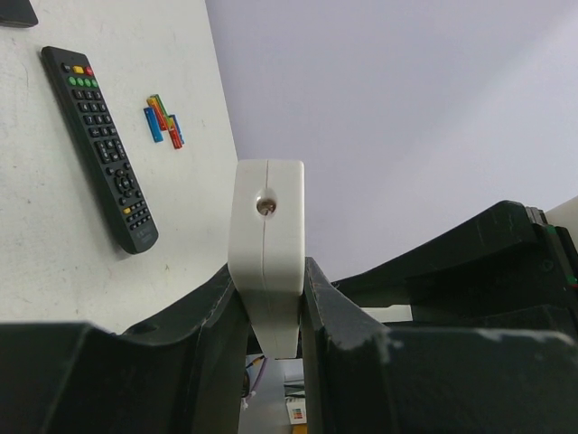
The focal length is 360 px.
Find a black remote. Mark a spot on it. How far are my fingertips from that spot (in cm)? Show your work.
Where the fingertips would meet: pixel (275, 262), depth ≈ 14.9 cm
Black remote: pixel (91, 126), depth ≈ 30.2 cm
Forward = object depth - fingertip depth = 30.2 - 14.9 = 15.3 cm
Right of the fingertips ≈ -16.3 cm
Down from the fingertips ≈ -9.8 cm
Distance = sqrt(forward^2 + right^2 + down^2) = sqrt(15.3^2 + (-16.3)^2 + (-9.8)^2) = 24.4 cm
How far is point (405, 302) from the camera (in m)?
0.207
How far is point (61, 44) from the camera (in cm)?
30.9
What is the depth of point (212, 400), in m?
0.076
